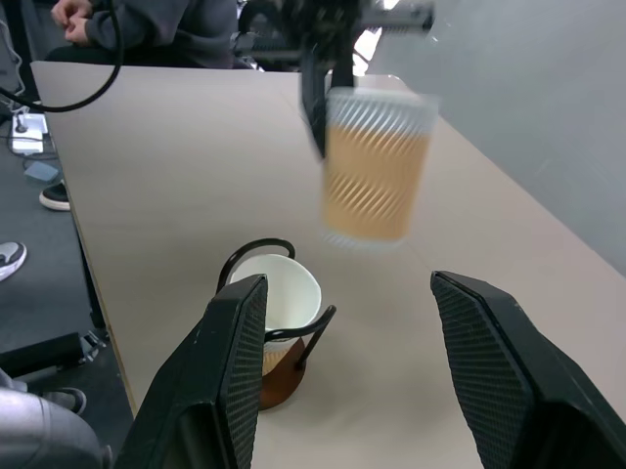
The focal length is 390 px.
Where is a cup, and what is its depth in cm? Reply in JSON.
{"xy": [379, 131], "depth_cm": 21.5}
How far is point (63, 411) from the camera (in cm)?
54.3
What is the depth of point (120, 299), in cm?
37.3
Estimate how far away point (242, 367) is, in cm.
7.1
